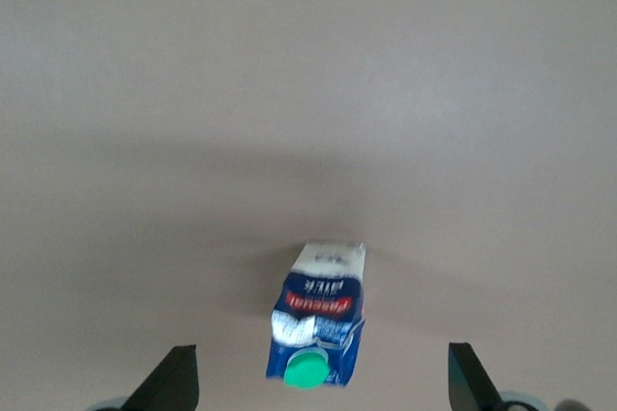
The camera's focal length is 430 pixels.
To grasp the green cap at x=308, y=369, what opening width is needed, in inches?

Around 1.3 in across.

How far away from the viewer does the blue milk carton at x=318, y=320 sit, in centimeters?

That's 33.1 cm.

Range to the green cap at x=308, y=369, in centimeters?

Approximately 33.1 cm.

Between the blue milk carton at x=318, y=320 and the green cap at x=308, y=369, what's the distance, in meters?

Looks like 0.040 m.

